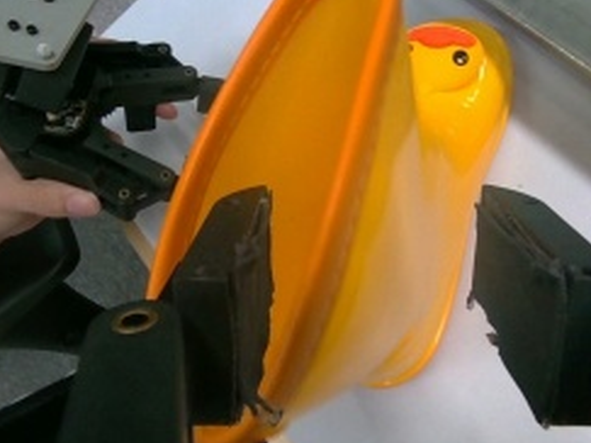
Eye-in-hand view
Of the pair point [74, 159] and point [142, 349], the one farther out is point [74, 159].
